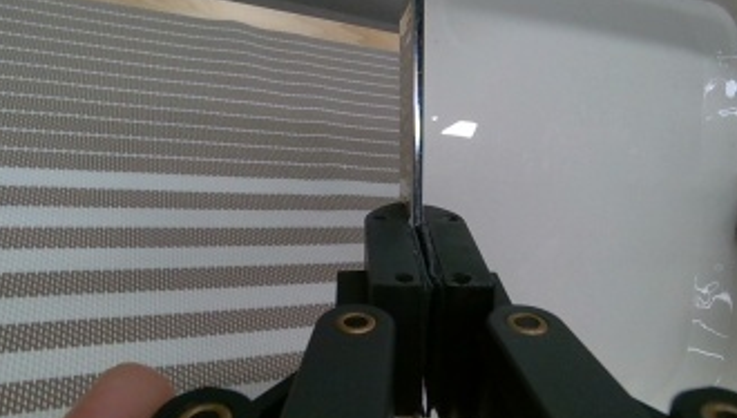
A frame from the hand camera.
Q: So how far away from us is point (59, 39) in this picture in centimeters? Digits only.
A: 28.4
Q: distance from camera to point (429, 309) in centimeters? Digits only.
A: 8.1
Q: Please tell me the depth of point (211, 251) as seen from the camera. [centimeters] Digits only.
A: 23.1
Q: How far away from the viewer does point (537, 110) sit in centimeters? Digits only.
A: 15.9
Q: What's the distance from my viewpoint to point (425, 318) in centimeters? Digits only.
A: 8.0
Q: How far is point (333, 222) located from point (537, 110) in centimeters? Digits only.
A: 13.9
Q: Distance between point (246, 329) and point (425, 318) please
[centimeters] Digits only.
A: 15.1
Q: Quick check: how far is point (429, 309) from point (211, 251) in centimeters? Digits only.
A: 17.2
